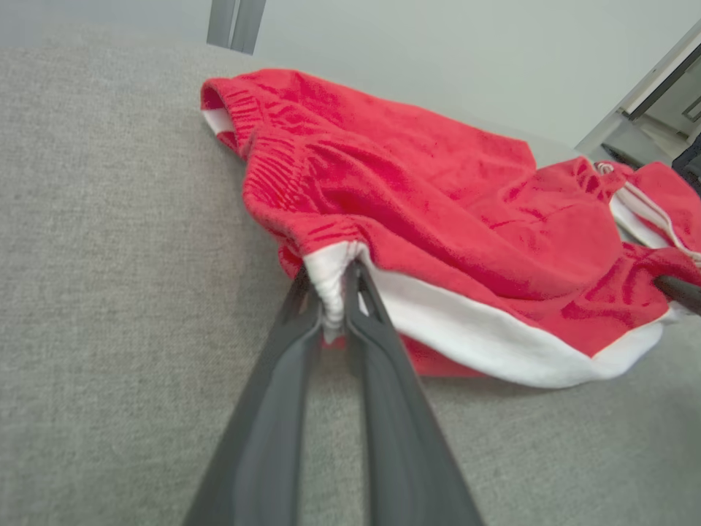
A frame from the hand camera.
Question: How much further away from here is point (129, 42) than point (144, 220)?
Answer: 8.6 cm

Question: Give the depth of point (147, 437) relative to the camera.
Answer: 10.5 cm

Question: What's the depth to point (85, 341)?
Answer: 11.1 cm

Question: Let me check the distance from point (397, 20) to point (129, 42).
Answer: 52.1 cm

